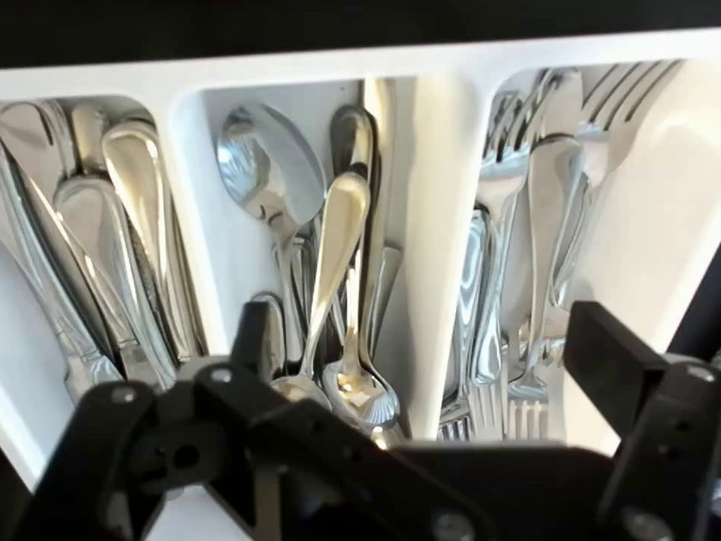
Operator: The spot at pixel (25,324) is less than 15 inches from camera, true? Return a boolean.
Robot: true
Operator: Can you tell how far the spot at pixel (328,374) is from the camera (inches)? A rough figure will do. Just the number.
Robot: 10
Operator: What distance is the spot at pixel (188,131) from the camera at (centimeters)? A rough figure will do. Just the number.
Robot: 17
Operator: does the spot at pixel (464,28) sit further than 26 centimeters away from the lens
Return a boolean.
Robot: false
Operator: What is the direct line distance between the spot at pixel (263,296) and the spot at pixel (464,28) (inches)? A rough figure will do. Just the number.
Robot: 5
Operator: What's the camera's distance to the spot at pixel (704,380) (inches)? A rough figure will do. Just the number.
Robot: 5
